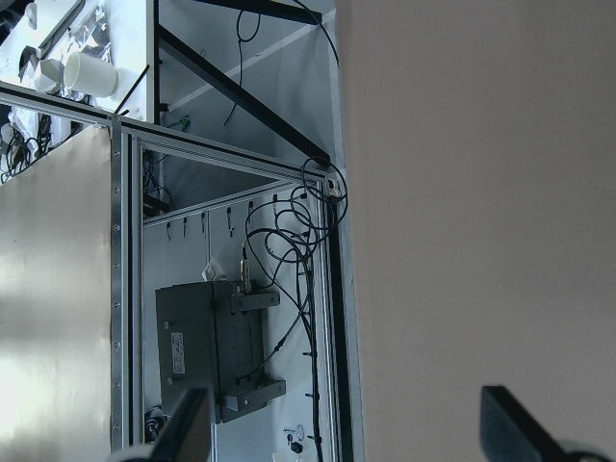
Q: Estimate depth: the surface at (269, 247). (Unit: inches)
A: 50 inches
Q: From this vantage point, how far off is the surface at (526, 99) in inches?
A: 14 inches
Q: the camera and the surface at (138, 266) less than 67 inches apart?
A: yes
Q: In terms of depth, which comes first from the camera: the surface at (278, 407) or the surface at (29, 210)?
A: the surface at (29, 210)
